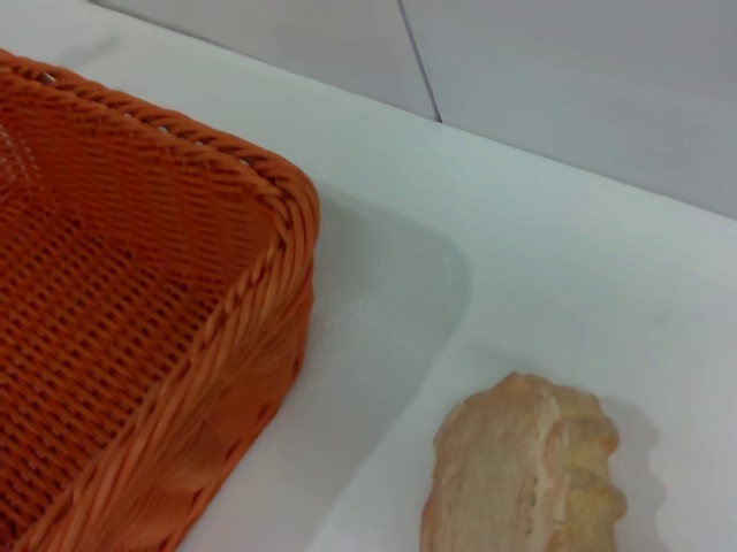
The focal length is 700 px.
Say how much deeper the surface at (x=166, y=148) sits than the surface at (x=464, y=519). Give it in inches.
2.2in
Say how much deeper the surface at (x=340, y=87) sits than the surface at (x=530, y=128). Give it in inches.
3.0in
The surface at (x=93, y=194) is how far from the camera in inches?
13.1in
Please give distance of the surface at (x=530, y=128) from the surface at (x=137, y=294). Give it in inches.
7.8in
